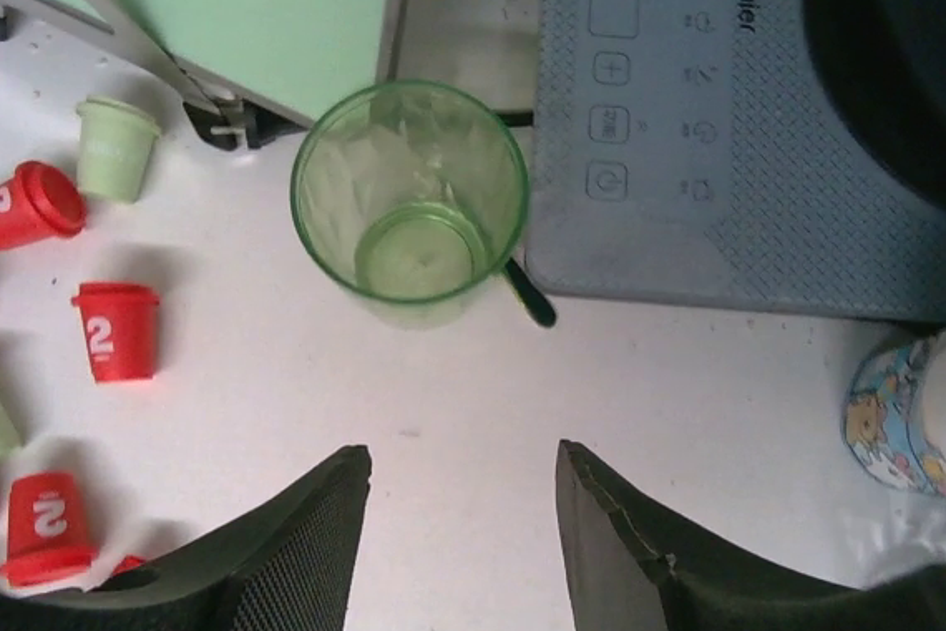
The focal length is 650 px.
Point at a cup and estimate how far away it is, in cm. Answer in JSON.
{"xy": [120, 132], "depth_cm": 29.5}
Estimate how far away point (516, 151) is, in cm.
23.0
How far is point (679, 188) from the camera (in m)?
0.274
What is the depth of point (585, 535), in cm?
11.1
